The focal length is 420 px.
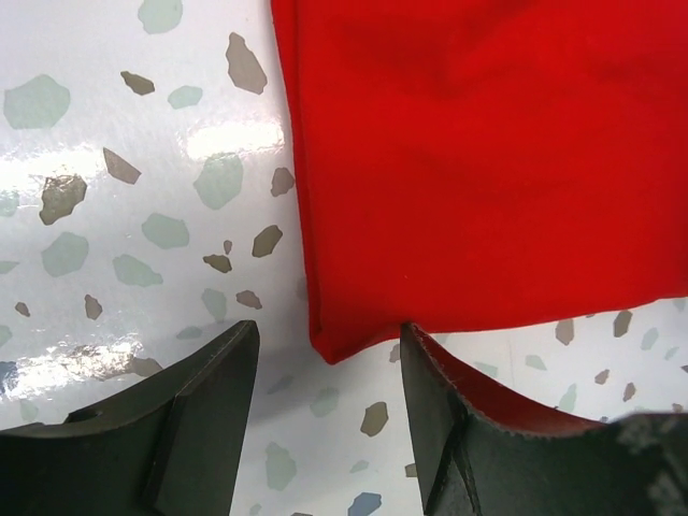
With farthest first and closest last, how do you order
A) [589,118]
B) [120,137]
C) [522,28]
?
1. [589,118]
2. [522,28]
3. [120,137]

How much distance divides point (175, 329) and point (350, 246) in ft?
0.231

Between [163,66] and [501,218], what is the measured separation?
141 mm

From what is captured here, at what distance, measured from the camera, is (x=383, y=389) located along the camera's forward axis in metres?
0.181

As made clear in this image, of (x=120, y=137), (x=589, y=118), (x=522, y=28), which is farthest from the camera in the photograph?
(x=589, y=118)

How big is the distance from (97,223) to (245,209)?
49mm

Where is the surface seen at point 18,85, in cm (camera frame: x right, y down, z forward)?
(-10.1, -5.4, 12.7)

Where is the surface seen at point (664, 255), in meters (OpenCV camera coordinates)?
(0.161, -0.003, 0.213)

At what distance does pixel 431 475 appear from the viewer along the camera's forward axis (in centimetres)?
9.7

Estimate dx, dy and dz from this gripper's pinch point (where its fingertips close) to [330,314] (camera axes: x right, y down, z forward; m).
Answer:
(0.001, -0.004, 0.010)

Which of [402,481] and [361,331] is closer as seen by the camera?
[361,331]

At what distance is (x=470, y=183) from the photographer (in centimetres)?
16.9

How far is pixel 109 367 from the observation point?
0.145 meters

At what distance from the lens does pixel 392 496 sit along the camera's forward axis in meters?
0.190

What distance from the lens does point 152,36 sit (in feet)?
0.446

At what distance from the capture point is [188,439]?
0.270 ft

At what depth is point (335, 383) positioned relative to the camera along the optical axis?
174 millimetres

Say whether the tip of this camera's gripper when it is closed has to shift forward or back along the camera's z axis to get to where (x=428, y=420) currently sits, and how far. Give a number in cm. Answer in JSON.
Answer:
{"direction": "back", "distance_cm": 4.8}

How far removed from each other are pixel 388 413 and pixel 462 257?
7.5 cm

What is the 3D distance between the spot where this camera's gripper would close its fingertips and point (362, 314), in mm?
21

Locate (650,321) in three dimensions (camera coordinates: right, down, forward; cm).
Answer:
(16.6, 3.3, 22.9)

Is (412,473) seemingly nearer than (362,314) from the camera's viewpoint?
No

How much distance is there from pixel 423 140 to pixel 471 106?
26mm

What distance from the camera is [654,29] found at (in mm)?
187

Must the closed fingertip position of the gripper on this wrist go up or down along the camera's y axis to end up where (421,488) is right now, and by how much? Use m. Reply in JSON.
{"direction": "down", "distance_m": 0.036}

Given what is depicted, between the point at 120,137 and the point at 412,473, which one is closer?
the point at 120,137

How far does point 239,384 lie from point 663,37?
0.765ft
